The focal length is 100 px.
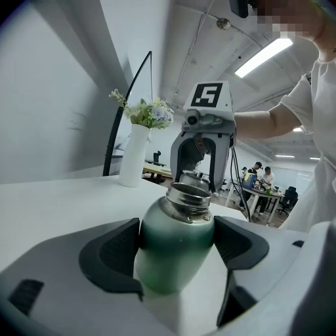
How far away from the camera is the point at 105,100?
2.487ft

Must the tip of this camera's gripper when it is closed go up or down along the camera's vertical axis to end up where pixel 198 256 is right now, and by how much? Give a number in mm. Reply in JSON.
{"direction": "down", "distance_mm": 31}

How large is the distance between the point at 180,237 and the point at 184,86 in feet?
13.588

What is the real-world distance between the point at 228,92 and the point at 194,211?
0.180m

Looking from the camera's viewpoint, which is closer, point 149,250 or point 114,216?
point 149,250

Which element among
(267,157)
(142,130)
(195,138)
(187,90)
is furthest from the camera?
(267,157)

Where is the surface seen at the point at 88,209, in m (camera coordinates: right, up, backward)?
(-0.176, -0.091, -0.180)

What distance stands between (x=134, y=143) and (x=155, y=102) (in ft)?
0.555

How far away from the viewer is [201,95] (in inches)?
5.86

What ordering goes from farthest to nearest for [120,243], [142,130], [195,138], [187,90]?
[187,90], [142,130], [195,138], [120,243]

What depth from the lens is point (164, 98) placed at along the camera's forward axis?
3873 millimetres

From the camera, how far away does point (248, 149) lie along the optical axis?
4869 millimetres

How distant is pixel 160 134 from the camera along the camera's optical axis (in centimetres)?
510.6

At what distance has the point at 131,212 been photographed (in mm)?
225

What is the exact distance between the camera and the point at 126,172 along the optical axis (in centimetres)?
37.3

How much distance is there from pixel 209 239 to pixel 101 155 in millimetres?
1244

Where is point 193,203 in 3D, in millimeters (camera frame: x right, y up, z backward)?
(22, -30, -80)

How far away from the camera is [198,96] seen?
6.06 inches

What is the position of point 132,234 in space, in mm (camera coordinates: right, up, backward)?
(-35, -64, -83)

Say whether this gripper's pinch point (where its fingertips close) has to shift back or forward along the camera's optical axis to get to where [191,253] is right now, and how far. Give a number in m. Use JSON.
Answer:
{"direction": "back", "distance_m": 0.039}

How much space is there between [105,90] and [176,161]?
3.401ft

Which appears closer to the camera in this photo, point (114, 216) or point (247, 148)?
point (114, 216)

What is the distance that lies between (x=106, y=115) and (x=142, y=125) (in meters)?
0.842

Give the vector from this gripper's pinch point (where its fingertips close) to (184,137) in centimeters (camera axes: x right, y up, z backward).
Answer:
(1.5, 11.3, -8.0)

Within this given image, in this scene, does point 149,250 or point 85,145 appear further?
point 85,145

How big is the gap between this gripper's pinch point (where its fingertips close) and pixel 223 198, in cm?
431.1

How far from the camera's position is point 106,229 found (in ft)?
0.213
